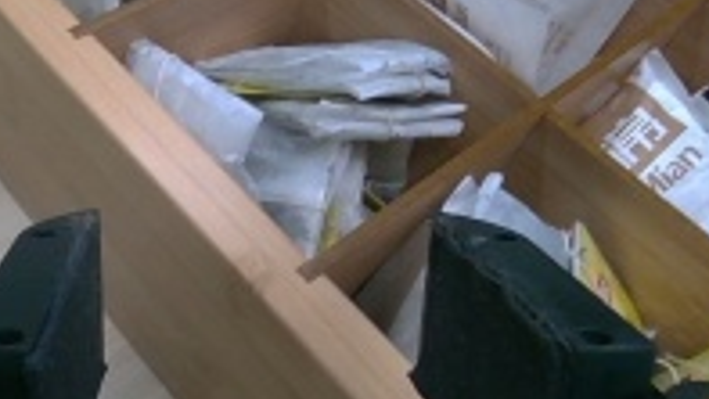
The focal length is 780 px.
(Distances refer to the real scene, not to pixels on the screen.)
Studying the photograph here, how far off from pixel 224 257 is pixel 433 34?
0.264 feet

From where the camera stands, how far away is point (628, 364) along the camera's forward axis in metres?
0.077

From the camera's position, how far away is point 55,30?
0.506 feet

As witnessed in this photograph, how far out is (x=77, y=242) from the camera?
9.0 centimetres

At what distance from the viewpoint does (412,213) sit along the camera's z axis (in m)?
0.157

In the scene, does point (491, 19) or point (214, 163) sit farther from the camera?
point (491, 19)

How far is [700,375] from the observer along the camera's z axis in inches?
6.48

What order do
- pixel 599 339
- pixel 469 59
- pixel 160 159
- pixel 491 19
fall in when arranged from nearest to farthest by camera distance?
pixel 599 339
pixel 160 159
pixel 469 59
pixel 491 19

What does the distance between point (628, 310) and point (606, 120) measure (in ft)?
0.166

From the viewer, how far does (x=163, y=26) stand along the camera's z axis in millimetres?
173

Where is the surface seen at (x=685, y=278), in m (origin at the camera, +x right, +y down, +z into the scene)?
(0.065, 0.016, 0.173)

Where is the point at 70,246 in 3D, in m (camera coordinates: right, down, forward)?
(-0.034, 0.005, 0.089)

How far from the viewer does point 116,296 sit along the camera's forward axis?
0.610ft

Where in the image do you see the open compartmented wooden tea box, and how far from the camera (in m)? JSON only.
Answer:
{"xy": [232, 328], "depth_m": 0.146}

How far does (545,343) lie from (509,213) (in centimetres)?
7.7

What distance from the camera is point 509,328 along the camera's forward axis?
0.084 meters

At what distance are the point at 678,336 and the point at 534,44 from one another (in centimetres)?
8.2

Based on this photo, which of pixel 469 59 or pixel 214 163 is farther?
pixel 469 59
